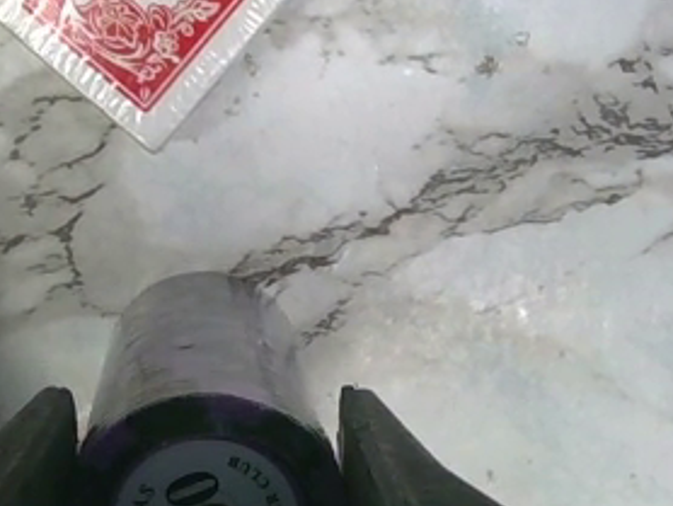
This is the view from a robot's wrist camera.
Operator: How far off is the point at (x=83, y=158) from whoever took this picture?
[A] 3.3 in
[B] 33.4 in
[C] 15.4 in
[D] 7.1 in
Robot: D
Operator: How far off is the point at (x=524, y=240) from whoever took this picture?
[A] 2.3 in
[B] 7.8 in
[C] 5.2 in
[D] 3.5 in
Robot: B
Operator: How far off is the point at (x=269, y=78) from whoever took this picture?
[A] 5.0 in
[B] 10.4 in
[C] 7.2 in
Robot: C
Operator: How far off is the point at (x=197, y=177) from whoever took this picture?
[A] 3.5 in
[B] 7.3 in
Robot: B
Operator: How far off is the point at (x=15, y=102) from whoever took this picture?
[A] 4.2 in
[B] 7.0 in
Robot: B
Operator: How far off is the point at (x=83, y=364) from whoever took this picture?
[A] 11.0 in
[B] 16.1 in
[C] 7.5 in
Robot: C
